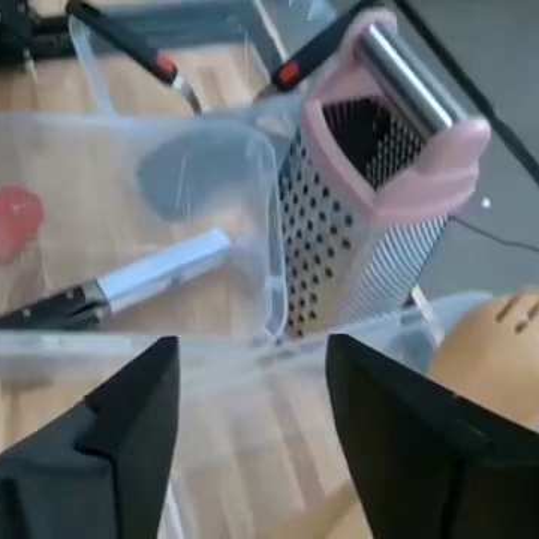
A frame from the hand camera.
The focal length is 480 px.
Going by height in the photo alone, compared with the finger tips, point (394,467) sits lower.
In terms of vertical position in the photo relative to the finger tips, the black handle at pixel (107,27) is further up.
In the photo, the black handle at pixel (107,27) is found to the left of the gripper.
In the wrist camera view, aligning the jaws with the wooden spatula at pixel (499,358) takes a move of 16.0 cm to the right and 9.5 cm down.
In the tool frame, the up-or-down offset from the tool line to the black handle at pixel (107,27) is 11.0 cm up.
